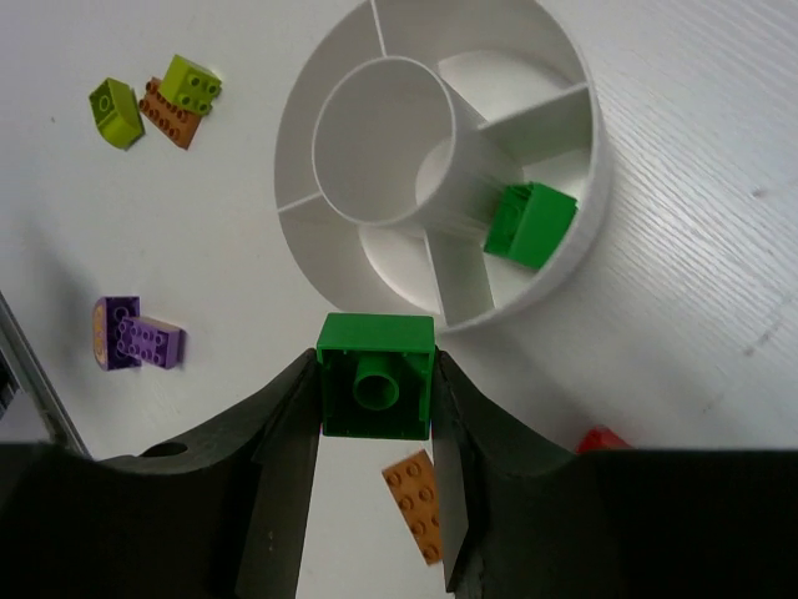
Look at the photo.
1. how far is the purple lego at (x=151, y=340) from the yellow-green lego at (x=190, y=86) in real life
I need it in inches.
approx. 8.0 in
